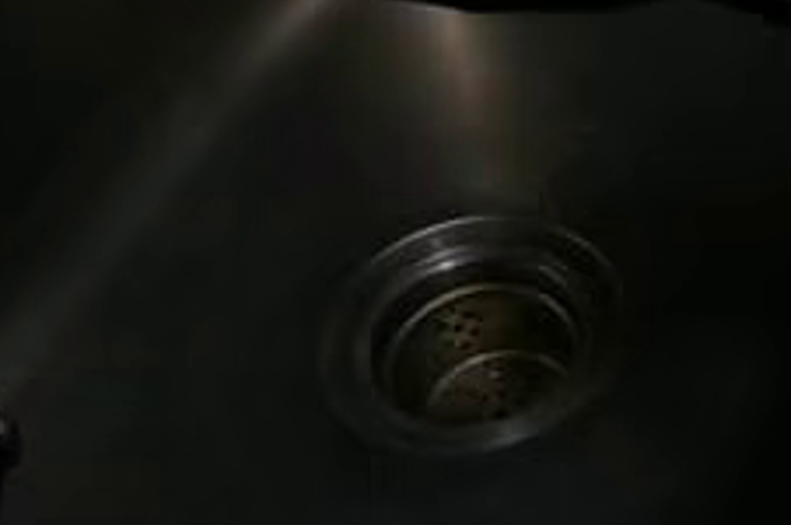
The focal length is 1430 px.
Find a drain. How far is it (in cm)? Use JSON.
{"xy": [467, 344], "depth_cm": 51.9}
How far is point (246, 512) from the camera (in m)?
0.488
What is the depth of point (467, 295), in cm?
52.9
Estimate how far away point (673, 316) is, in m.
0.498
